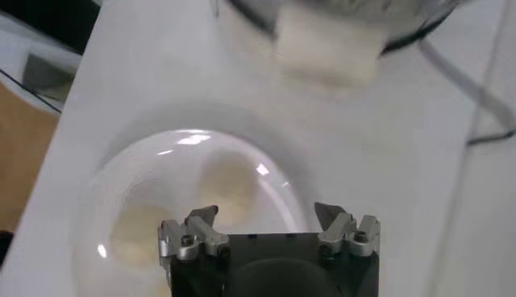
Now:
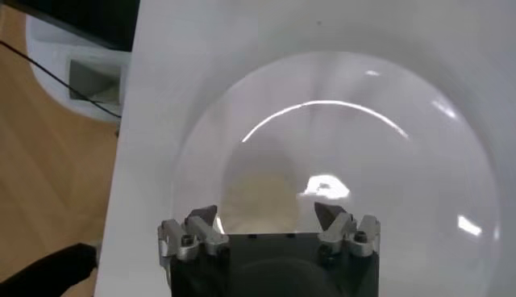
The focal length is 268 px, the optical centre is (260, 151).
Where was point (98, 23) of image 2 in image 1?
[61, 28]
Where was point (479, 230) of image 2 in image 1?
hidden
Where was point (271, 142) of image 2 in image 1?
[163, 184]
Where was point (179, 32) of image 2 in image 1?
[107, 83]
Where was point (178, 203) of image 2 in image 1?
[78, 222]
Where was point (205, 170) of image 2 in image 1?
[105, 198]
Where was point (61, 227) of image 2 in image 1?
out of view
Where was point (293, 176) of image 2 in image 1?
[176, 213]
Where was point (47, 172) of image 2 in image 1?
out of view
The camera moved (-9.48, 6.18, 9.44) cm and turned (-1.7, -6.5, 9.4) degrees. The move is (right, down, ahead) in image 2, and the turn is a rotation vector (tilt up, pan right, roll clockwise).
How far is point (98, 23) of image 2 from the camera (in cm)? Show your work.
In image 1: (61, 28)
Lens distortion: small
Without the rotation = (61, 28) rotated by (1.7, 6.5, -9.4) degrees = (86, 58)
Shift in y = 58 - 23 = 35 px
Pixels from centre = 58 - 151 = -93 px
Depth = (focal length * move down - pixels from centre * move ahead) / shift = (268 * 6.18 - (-93) * 9.44) / 35 = (1656.24 - (-877.92)) / 35 = 2534.16 / 35 = 72.4 cm
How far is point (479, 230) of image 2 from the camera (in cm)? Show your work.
In image 1: hidden, so can't triangulate
Depth by eye: about 27.8 cm
